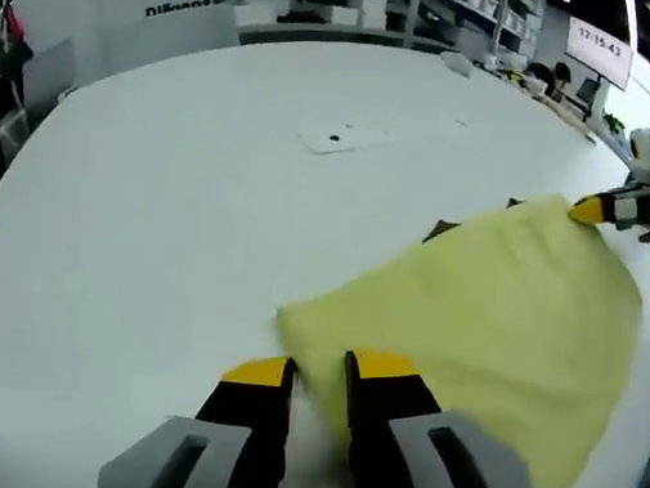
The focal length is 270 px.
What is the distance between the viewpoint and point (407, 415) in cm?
6.7

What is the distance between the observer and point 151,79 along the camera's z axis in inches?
15.51

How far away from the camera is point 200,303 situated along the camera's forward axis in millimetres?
138

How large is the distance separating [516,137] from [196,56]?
745mm

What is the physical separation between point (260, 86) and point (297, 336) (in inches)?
14.36

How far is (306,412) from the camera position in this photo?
0.360ft

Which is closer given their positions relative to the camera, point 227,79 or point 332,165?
point 332,165

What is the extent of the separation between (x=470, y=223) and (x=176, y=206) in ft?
0.729

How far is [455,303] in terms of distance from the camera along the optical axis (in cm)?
14.3

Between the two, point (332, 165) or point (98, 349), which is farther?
point (332, 165)

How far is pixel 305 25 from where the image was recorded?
4.599 ft

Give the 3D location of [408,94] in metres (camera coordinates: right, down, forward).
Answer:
(0.145, -0.248, 0.396)

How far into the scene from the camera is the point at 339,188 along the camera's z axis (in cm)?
21.2

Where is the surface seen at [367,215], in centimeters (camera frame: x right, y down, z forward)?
(3.1, -2.0, 19.6)

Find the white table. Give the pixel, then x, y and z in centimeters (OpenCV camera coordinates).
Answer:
(144, 220), at (-13.2, -1.6, 16.9)

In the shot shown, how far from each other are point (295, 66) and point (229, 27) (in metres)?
0.435

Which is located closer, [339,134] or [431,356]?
[431,356]

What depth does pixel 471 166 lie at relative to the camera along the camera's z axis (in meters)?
0.267
